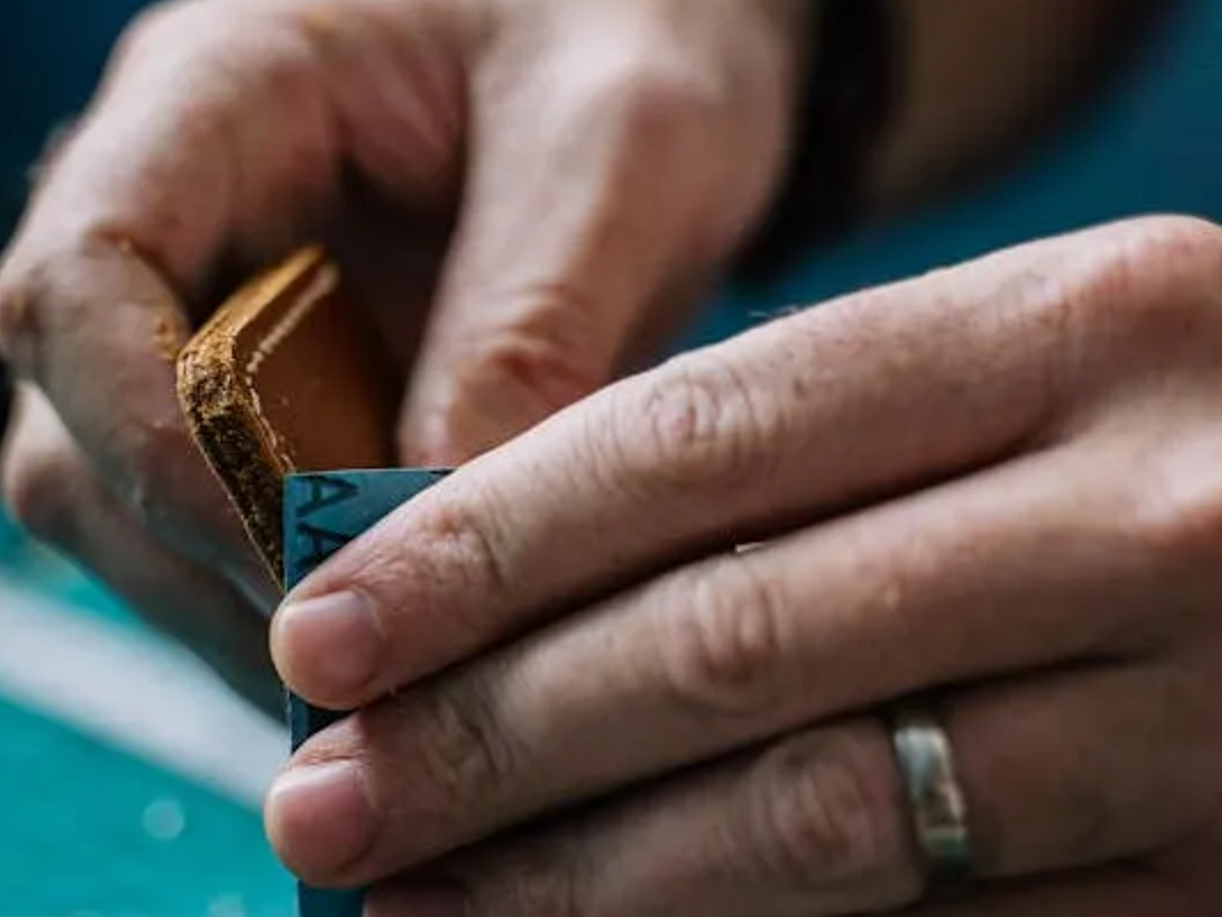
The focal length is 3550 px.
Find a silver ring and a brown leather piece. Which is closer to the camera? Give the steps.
Silver ring: at (931, 789), depth ≈ 36.4 cm
Brown leather piece: at (327, 421), depth ≈ 41.5 cm
Comparison: 36.4 < 41.5
Closer: silver ring
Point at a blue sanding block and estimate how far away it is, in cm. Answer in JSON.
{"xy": [341, 911], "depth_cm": 39.8}
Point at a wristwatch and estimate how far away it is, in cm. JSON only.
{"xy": [830, 67], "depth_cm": 59.3}
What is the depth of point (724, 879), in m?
0.37
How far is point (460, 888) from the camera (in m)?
0.39
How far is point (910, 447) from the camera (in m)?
0.36
